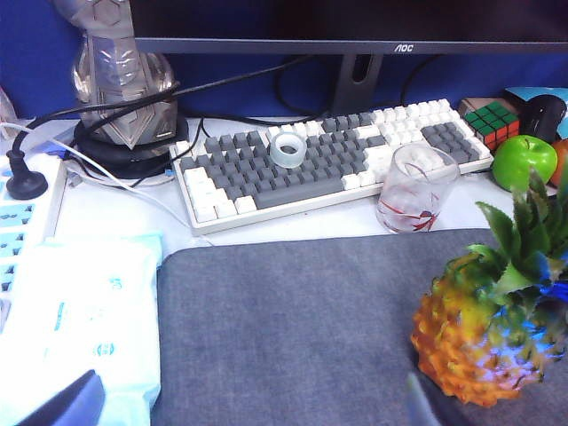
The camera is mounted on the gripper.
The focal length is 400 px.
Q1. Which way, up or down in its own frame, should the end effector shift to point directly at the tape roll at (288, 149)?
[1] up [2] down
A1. 2

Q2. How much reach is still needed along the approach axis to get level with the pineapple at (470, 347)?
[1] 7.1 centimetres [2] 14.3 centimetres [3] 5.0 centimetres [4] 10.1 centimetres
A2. 2

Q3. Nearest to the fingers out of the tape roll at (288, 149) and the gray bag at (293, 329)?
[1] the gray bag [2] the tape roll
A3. 1

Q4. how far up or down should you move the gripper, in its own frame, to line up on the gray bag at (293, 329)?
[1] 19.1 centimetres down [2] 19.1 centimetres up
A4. 1

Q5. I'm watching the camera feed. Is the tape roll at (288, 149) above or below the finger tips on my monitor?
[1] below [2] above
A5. 2

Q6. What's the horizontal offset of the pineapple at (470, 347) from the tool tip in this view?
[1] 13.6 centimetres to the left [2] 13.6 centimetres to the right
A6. 2

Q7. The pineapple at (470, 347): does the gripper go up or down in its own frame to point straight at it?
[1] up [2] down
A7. 2

